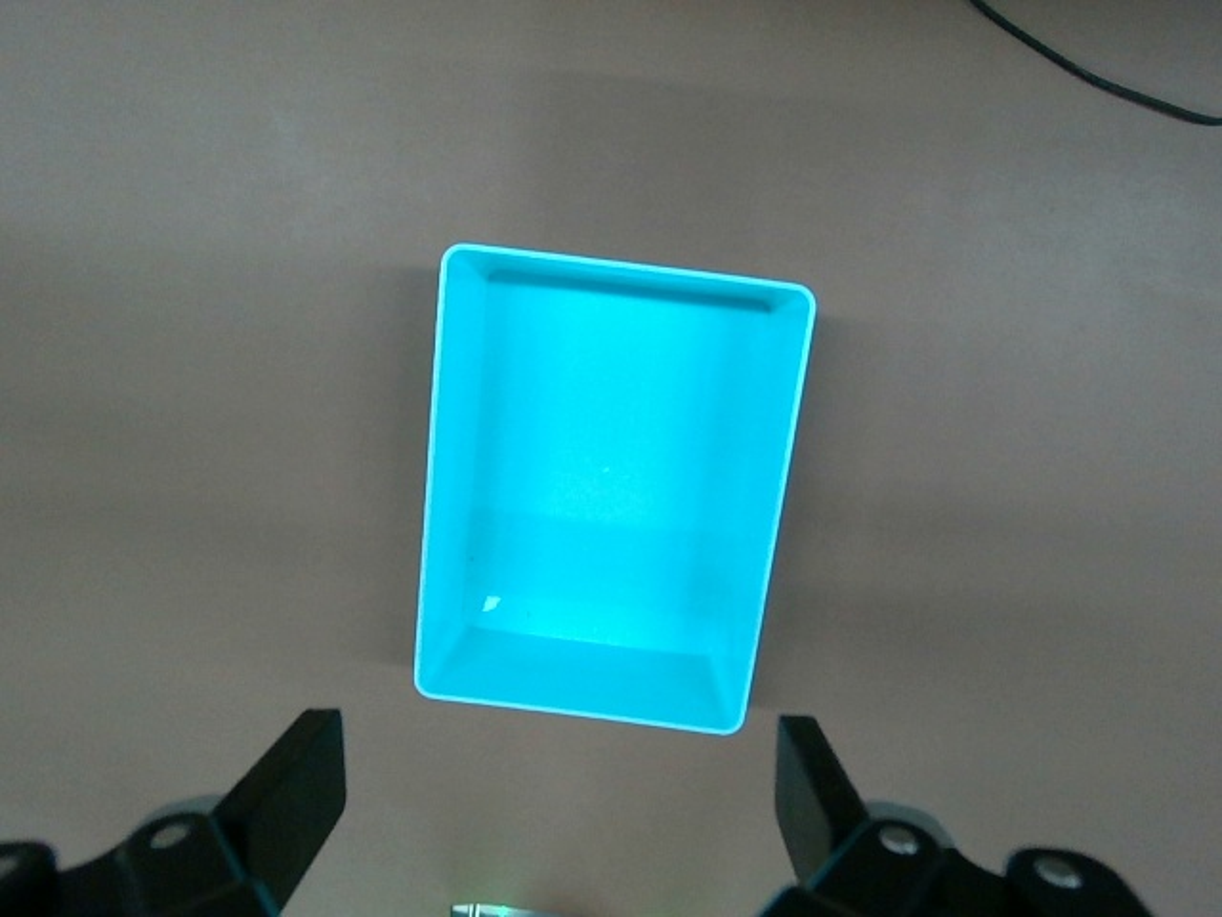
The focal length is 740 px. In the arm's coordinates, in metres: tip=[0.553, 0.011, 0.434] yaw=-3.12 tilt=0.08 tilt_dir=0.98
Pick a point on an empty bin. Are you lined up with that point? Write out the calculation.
Empty bin: pixel (611, 490)
Where the gripper would land: (622, 436)
Gap right in the image ≈ -0.009 m
Gap up in the image ≈ -0.044 m
Image right, in the arm's axes = (cos(yaw), sin(yaw)) = (cos(-3.12), sin(-3.12)) = (-1.000, -0.022)
Image up, in the arm's axes = (-sin(yaw), cos(yaw)) = (0.022, -1.000)
Move = gap right · image right + gap up · image up = -0.009 · (-1.000, -0.022) + (-0.044) · (0.022, -1.000) = (0.008, 0.044) m
New position = tip + move = (0.553, 0.011) + (0.008, 0.044) = (0.561, 0.055) m
Distance to move = √(0.008² + 0.044²) = 0.045 m
Lined up (within 0.02 m)? 0.045 ≥ 0.02, so no
